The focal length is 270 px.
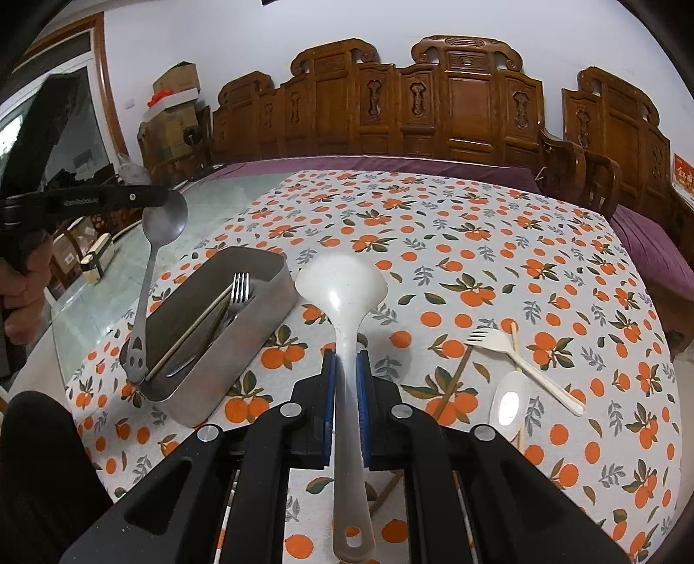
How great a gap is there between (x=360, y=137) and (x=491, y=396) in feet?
4.36

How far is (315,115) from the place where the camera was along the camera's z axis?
1232 mm

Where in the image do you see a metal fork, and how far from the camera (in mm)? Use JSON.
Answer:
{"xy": [240, 288], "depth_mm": 329}

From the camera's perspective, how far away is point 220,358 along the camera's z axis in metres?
0.21

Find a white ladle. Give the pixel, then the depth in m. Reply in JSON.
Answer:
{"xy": [342, 286], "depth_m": 0.147}

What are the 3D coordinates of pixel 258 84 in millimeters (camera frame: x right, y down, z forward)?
(-560, -1342, 1264)

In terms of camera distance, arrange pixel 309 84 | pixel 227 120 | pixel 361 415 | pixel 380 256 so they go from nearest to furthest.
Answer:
pixel 361 415 → pixel 380 256 → pixel 309 84 → pixel 227 120

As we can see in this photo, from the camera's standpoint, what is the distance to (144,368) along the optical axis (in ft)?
0.47

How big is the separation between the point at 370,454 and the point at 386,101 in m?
1.39

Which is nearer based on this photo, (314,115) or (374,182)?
(374,182)

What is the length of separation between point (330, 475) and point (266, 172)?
1346 millimetres

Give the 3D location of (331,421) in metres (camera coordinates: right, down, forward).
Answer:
(-0.004, 0.041, 0.078)

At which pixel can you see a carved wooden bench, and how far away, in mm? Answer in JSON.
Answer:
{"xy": [433, 104], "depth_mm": 950}

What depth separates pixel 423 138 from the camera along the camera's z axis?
105.5 cm

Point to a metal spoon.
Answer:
(149, 269)

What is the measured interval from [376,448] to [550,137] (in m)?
1.12

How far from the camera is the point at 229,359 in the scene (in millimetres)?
226

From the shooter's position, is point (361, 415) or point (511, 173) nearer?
point (361, 415)

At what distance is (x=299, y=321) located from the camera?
288mm

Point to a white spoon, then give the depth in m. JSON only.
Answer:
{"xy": [509, 401], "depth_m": 0.177}

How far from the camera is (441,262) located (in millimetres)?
332

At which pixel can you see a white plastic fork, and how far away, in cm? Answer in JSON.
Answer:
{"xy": [520, 364], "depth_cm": 19.6}

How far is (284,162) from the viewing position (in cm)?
131.6
